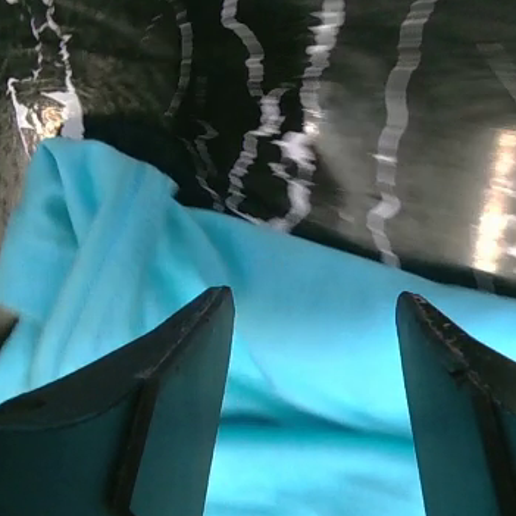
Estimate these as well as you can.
The estimated depth of the turquoise cloth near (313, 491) from the camera is 20.4 cm.
